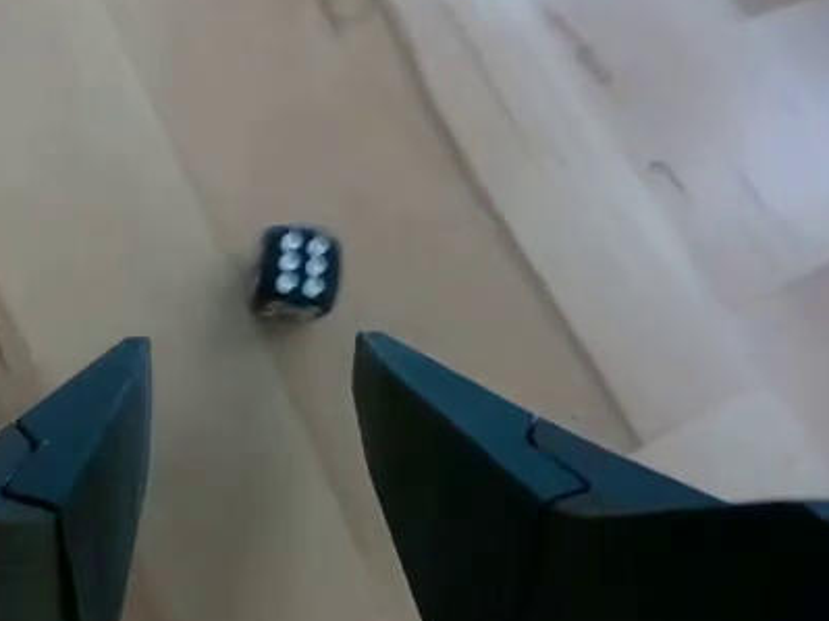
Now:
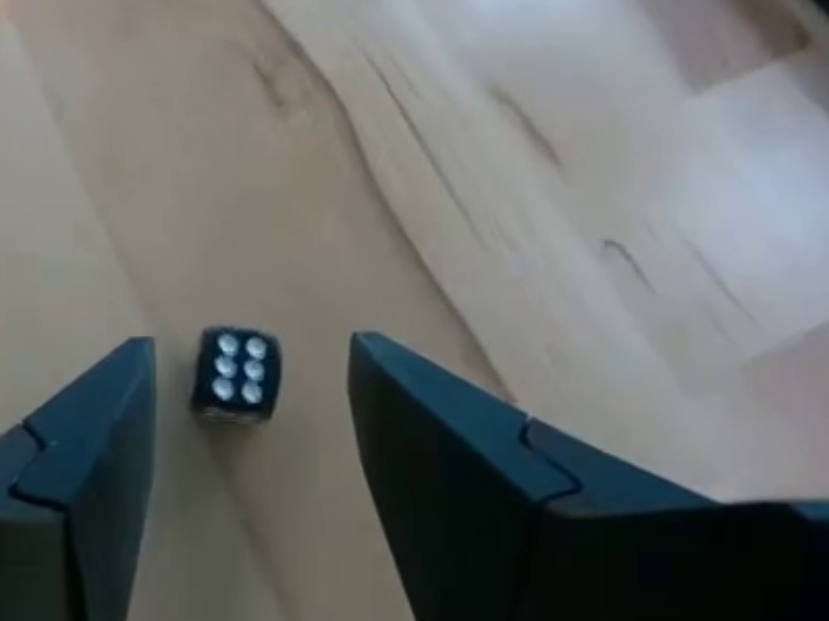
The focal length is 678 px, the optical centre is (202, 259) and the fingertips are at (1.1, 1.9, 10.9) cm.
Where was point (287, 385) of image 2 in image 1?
[345, 287]
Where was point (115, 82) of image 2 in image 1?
out of view
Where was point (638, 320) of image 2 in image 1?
[681, 238]
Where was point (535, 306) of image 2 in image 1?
[581, 222]
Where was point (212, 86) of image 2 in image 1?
[271, 2]
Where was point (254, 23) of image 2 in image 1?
out of view
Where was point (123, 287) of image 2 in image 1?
[187, 193]
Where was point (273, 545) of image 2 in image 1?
[329, 437]
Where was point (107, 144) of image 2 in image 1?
[168, 56]
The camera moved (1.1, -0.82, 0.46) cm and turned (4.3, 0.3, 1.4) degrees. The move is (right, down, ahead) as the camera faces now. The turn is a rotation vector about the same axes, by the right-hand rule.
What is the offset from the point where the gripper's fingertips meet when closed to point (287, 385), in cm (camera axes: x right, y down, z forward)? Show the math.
Same point in image 1: (345, 287)
Lens distortion: small
Without the rotation = (345, 287) rotated by (-4.3, -0.3, -1.4) degrees = (343, 335)
Parallax in x = 343 - 287 = 56 px
Pixels from centre = 343 - 202 = 141 px
Depth = (focal length * move right - pixels from centre * move ahead) / parallax = (678 * 1.1 - 141 * 0.46) / 56 = (745.8 - 64.86) / 56 = 680.94 / 56 = 12.2 cm
Right of the camera = (x - centre x) * depth / focal length = (287 - 202) * 12.2 / 678 = 1.5 cm
Down from the camera = (y - centre y) * depth / focal length = (385 - 259) * 12.2 / 678 = 2.3 cm
From the fingertips = (right, down, depth) - fingertips = (1.5, 2.3, 12.2) - (1.1, 1.9, 10.9) = (0.4, 0.4, 1.3) cm
Between the fingers? maybe
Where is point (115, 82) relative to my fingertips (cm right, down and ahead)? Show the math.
Same point in image 1: out of view, so can't triangulate
Depth: about 14.4 cm
Right of the camera = (x - centre x) * depth / focal length = (115 - 202) * 14.4 / 678 = -1.8 cm
Down from the camera = (y - centre y) * depth / focal length = (82 - 259) * 14.4 / 678 = -3.8 cm
From the fingertips = (right, down, depth) - fingertips = (-1.8, -3.8, 14.4) - (1.1, 1.9, 10.9) = (-2.9, -5.7, 3.5) cm
Between the fingers? no
